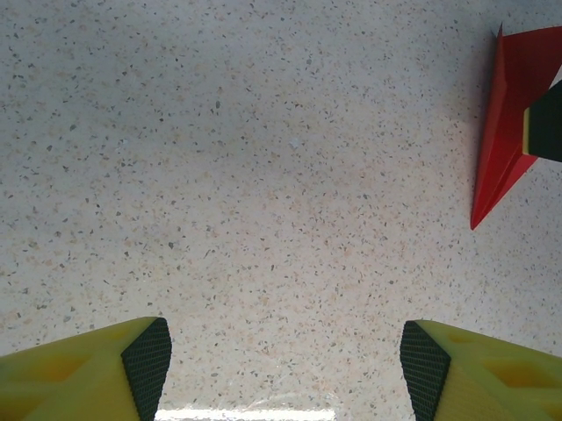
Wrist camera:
Q: Tell me whether the spot at pixel <17, 296> is closer to the camera than the spot at pixel <390, 82>. Write 1 for yes and 0 for no.
A: 1
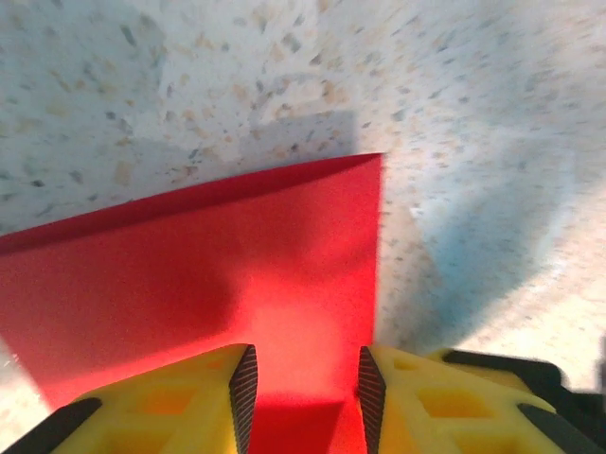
Q: Tell me whether the spot at pixel <98, 156> is closer to the camera than the spot at pixel <316, 288>. Write 1 for yes and 0 for no.
A: 1
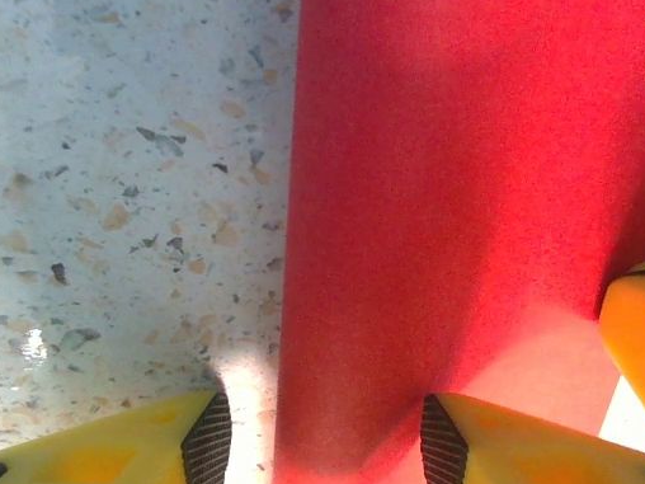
Q: Tell me whether the spot at pixel <472, 47> is closer to the camera than the spot at pixel <558, 264>. Write 1 for yes and 0 for no.
A: 1
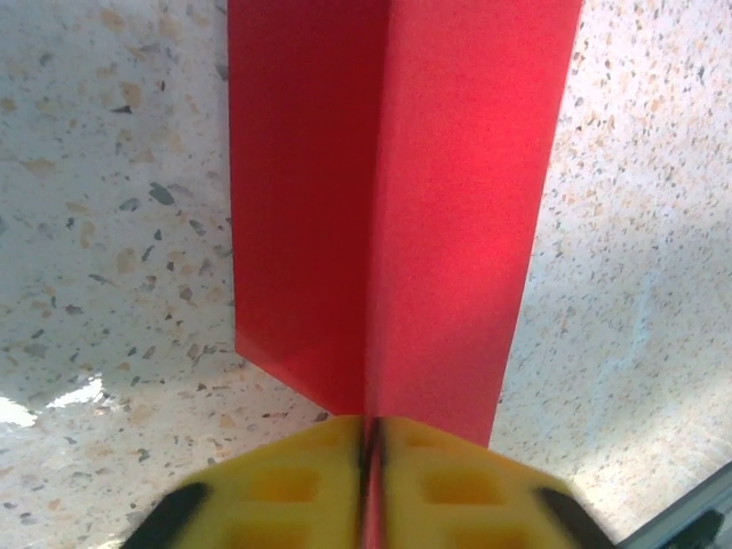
Q: Tell me whether the spot at pixel <694, 32> is closer to the camera than the spot at pixel <551, 450>. Write 1 for yes and 0 for no.
A: 1
